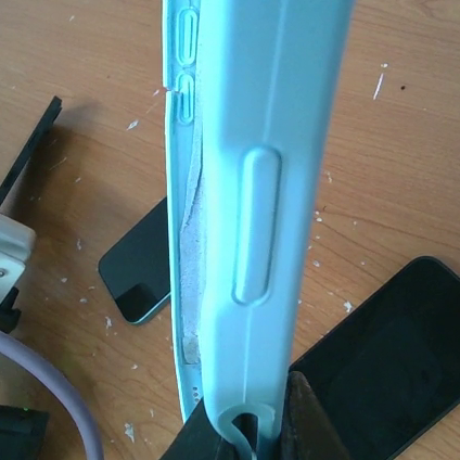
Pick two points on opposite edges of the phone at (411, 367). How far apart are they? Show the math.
Actual span ≈ 7.1 cm
Endpoints: (360, 306), (449, 411)
Span in pixels = √((449 − 360)² + (411 − 306)²) = 138 px
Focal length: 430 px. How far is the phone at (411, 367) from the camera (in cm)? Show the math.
Distance from the camera = focal length × actual span / span in pixels = 430 × 7.1 / 138 = 22.1 cm
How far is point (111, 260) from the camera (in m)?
0.33
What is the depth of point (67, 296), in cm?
34.1
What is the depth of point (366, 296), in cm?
25.8
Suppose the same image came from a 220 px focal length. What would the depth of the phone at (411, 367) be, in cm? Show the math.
Distance from the camera = focal length × actual span / span in pixels = 220 × 7.1 / 138 = 11.3 cm
